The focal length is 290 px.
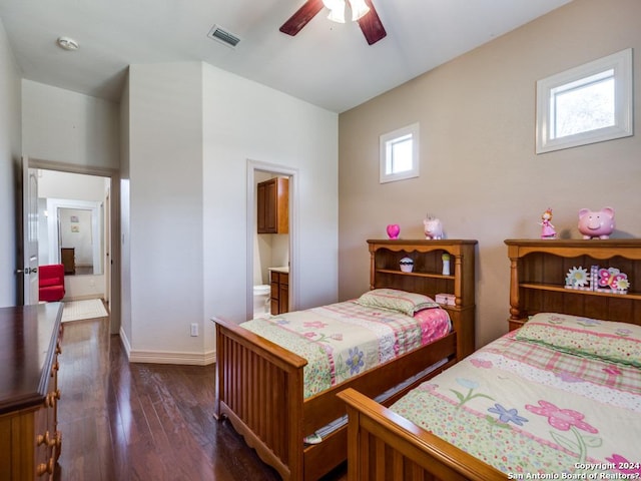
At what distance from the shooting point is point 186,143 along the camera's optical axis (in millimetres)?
3064

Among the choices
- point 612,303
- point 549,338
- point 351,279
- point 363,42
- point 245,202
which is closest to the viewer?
point 549,338

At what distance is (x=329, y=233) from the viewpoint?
4230 millimetres

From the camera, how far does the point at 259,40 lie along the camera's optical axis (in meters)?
2.71

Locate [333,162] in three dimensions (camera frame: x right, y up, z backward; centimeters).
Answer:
(19, 115, -431)

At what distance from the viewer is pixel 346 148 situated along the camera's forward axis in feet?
13.9

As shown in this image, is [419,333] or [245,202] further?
[245,202]

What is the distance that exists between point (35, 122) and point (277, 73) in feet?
9.17

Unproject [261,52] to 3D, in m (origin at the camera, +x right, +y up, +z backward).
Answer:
(-0.58, 1.87, -2.90)

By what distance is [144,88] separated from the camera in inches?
119

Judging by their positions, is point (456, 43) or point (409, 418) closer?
point (409, 418)

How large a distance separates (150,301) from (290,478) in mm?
2350

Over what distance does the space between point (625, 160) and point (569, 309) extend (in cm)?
115

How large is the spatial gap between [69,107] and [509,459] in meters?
4.96

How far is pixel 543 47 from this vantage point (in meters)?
2.41

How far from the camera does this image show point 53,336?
1.23 metres

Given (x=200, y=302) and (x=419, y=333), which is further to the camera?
(x=200, y=302)

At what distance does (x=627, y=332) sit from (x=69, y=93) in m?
5.58

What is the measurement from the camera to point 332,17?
1.88m

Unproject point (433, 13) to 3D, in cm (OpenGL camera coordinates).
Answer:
(92, 185, -237)

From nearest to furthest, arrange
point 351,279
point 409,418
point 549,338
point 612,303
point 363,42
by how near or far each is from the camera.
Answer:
point 409,418, point 549,338, point 612,303, point 363,42, point 351,279

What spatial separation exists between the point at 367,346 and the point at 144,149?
2.90 metres

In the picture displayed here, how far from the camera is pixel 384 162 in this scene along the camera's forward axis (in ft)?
12.1
